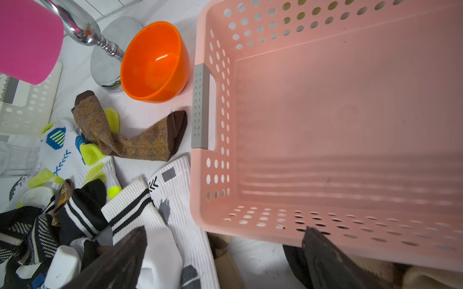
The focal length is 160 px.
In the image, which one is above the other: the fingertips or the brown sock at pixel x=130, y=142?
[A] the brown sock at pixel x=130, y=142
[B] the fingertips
A
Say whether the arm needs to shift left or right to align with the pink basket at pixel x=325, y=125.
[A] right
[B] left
A
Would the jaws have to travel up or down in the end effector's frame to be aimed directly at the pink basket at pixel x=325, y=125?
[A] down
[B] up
B
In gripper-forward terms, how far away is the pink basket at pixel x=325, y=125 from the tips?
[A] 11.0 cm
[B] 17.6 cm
A
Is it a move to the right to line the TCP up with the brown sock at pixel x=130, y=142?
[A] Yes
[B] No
B
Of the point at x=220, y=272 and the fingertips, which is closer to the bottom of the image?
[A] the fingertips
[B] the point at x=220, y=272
B
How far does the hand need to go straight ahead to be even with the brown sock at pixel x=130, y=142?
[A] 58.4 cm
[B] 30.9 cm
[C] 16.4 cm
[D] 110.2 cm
C
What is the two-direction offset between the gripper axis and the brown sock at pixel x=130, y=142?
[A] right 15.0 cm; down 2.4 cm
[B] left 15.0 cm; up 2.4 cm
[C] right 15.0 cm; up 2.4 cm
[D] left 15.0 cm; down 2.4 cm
D
